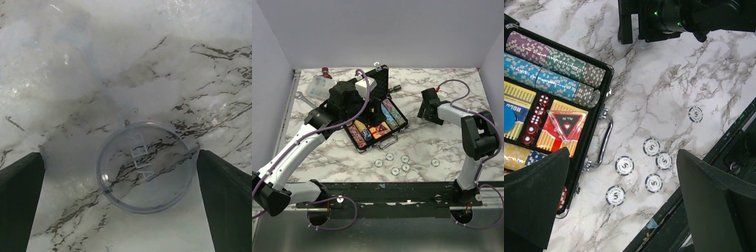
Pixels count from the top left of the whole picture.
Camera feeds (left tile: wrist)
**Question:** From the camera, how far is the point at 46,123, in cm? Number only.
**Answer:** 15.0

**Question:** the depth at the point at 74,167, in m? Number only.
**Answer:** 0.156

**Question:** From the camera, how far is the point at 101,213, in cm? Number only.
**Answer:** 16.4

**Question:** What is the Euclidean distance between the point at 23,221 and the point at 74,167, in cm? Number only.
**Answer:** 4.0

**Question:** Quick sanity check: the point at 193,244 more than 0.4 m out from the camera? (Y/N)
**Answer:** N

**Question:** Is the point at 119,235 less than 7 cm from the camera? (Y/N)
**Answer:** N

